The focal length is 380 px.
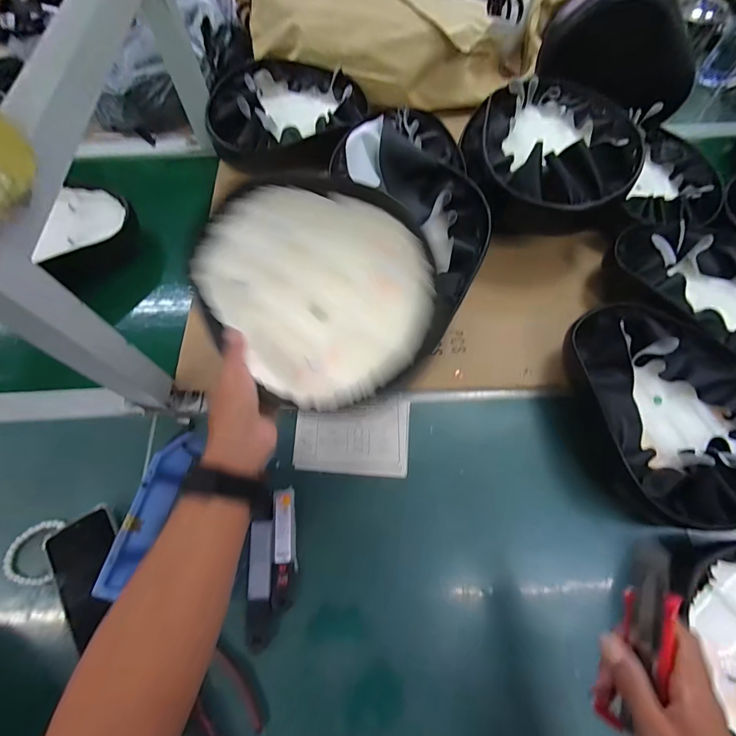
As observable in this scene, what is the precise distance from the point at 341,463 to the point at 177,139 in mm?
728

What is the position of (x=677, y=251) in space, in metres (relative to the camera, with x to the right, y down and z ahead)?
(0.446, -0.168, 0.547)

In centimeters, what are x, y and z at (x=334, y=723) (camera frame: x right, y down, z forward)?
(-3.4, 36.8, 39.3)

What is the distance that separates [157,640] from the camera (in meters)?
0.248

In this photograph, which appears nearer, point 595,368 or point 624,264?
point 595,368

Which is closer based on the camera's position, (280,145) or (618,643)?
(618,643)

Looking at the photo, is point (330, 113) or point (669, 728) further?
point (330, 113)

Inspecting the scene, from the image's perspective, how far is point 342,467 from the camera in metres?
0.498

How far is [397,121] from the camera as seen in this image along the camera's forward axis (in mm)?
655

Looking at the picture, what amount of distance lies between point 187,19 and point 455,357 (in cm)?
77.5

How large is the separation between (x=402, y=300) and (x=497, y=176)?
1.044ft

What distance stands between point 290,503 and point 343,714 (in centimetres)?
21.9

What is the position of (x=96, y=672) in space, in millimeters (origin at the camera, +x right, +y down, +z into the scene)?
(-167, 187, 234)

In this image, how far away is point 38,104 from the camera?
333mm

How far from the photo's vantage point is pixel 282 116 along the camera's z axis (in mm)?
684

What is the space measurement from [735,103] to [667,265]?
25.29 inches

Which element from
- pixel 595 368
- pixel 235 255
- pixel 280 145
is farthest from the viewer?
pixel 280 145

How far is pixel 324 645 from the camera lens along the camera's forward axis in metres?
0.422

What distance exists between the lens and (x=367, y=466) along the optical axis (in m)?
0.498

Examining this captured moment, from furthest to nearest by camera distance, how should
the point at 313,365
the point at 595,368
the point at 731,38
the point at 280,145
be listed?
the point at 731,38
the point at 280,145
the point at 595,368
the point at 313,365

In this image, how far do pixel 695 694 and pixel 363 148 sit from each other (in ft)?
1.970

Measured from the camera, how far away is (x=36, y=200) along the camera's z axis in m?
0.294

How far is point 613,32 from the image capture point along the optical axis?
63.6 centimetres
